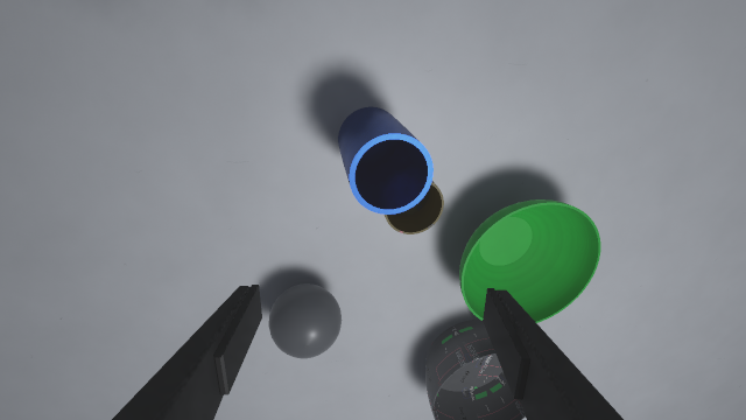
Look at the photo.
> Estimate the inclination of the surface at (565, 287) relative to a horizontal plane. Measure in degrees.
~67°.
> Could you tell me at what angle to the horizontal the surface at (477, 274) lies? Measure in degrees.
~44°.
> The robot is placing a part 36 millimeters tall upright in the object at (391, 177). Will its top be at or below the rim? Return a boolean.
True
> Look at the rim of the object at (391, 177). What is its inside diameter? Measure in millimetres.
~42 millimeters.
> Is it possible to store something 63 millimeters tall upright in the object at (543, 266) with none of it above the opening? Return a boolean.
False
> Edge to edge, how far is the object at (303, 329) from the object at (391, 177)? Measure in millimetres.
~95 millimeters.
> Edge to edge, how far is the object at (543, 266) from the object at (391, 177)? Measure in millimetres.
~73 millimeters.
